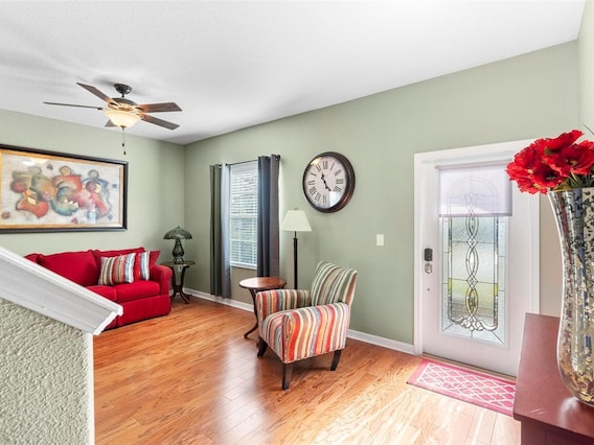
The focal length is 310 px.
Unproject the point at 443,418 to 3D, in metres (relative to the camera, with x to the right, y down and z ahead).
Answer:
(0.98, 1.31, 2.00)

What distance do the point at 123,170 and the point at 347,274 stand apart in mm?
3849

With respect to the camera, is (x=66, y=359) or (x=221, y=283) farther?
(x=221, y=283)

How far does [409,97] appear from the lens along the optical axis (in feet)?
9.73

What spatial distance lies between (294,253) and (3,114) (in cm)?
382

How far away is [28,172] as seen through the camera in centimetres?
392

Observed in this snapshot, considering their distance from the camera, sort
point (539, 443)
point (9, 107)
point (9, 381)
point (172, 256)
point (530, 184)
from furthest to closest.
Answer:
point (172, 256), point (9, 107), point (530, 184), point (539, 443), point (9, 381)

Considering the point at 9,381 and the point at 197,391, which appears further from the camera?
the point at 197,391

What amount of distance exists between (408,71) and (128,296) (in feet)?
13.2

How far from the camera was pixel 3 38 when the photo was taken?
231cm

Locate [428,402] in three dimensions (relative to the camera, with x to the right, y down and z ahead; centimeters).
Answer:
(95, 130, 217)

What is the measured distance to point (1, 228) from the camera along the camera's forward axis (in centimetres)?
379

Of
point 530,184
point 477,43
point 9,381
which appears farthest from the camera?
point 477,43

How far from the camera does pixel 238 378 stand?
101 inches

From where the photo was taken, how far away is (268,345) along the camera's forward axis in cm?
284

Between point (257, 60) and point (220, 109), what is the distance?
1.28 meters

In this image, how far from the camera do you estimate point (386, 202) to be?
3.11 metres

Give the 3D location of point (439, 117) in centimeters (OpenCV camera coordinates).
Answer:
(133, -98, 279)

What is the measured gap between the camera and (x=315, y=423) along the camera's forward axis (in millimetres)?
1977

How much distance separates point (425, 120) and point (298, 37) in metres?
1.42

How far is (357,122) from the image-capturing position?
10.9 ft

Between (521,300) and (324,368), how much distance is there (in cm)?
173

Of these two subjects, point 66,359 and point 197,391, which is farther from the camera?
point 197,391
